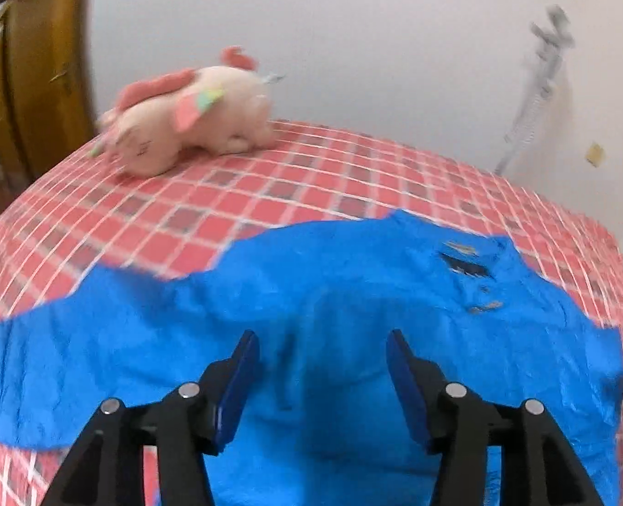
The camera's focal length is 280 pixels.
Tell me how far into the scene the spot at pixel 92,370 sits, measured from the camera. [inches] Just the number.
5.6
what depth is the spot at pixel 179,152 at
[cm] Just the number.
40.7
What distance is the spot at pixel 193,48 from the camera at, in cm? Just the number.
82.0
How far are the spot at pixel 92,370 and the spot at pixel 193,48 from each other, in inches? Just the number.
45.7
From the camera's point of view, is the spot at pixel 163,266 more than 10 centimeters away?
yep
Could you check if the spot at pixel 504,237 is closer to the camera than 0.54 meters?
yep
